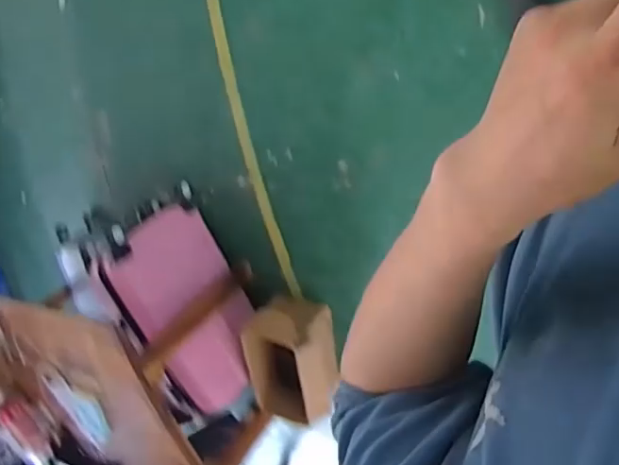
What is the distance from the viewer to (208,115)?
1968mm

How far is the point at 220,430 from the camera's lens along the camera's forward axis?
2.342m

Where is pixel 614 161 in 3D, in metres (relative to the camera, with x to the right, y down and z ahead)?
(0.123, -0.027, 0.211)

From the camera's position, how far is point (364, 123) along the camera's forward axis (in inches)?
65.16

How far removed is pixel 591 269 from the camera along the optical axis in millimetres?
321

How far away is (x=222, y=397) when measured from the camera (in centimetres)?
192.7

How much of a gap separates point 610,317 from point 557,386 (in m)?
0.050

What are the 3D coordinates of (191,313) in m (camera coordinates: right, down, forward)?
(-0.409, 0.275, 1.923)

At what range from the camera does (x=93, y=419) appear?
1.645 m

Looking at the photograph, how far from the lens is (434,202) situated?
29.5cm

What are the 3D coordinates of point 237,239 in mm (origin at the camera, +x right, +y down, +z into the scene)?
(-267, 33, 2125)

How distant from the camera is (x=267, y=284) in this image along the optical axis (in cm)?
213.5

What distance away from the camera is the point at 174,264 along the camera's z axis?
2.279m
